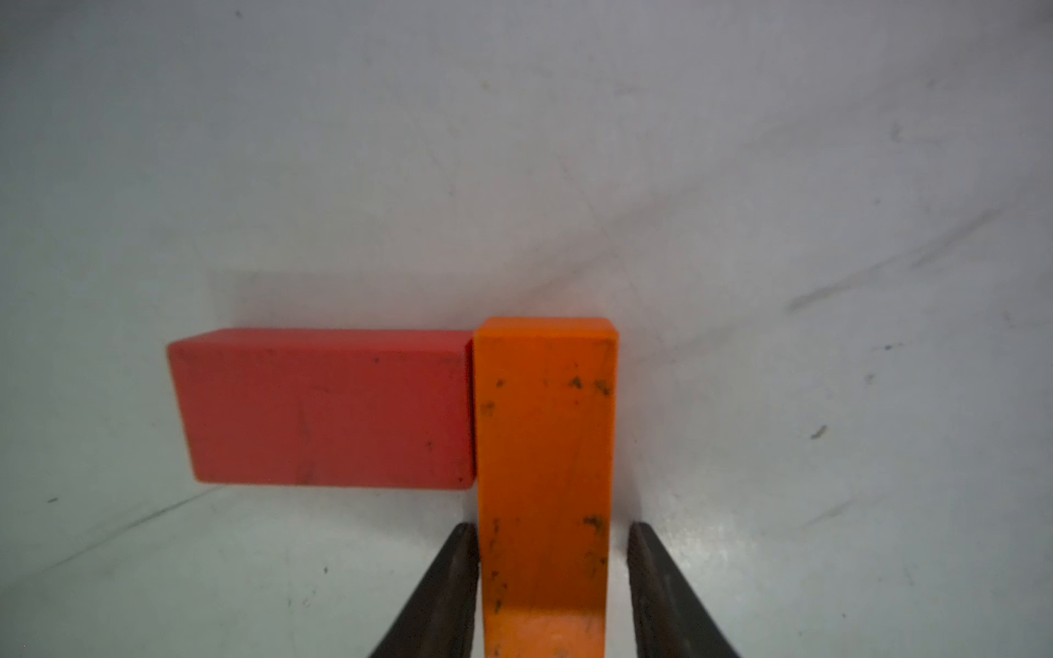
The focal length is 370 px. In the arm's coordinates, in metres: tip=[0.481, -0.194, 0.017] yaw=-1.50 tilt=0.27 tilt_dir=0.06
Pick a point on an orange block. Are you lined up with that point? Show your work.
Orange block: at (544, 457)
Where the gripper would land: (545, 539)
Error right in the image ~ 0.000 m
Error up in the image ~ 0.032 m
Image right, in the arm's axes = (cos(yaw), sin(yaw)) = (cos(-1.50), sin(-1.50)) = (0.071, -0.997)
Image up, in the arm's axes = (-sin(yaw), cos(yaw)) = (0.997, 0.071)
Move = error right * image right + error up * image up = 0.000 * (0.071, -0.997) + 0.032 * (0.997, 0.071) = (0.032, 0.002) m
New position = tip + move = (0.481, -0.194) + (0.032, 0.002) = (0.513, -0.192) m
Distance to move = sqrt(0.032**2 + 0.002**2) = 0.032 m
Lined up (within 0.02 m)? 0.032 >= 0.02, so no
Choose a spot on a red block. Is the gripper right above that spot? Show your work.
Red block: at (326, 408)
Where the gripper would land: (545, 539)
Error right in the image ~ -0.041 m
Error up in the image ~ 0.041 m
Image right, in the arm's axes = (cos(yaw), sin(yaw)) = (cos(-1.50), sin(-1.50)) = (0.071, -0.997)
Image up, in the arm's axes = (-sin(yaw), cos(yaw)) = (0.997, 0.071)
Move = error right * image right + error up * image up = -0.041 * (0.071, -0.997) + 0.041 * (0.997, 0.071) = (0.038, 0.044) m
New position = tip + move = (0.481, -0.194) + (0.038, 0.044) = (0.519, -0.150) m
Distance to move = sqrt(0.038**2 + 0.044**2) = 0.058 m
Lined up (within 0.02 m)? 0.058 >= 0.02, so no
